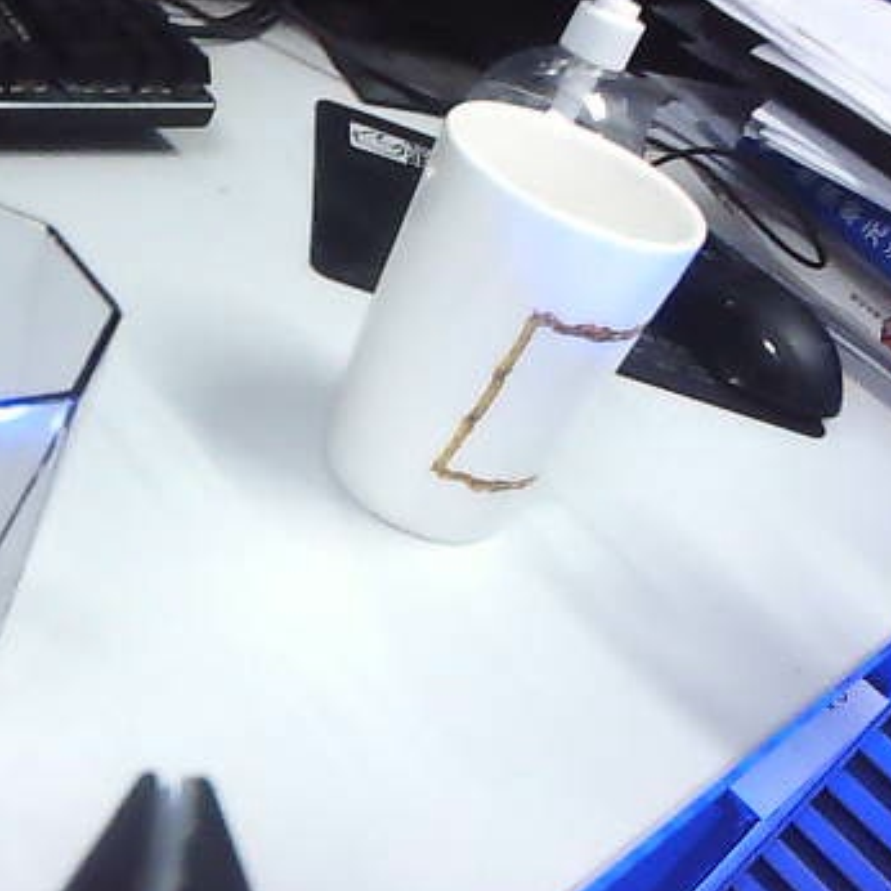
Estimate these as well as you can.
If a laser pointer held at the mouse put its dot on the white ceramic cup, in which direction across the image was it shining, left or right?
left
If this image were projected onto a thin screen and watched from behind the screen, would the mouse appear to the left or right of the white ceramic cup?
left
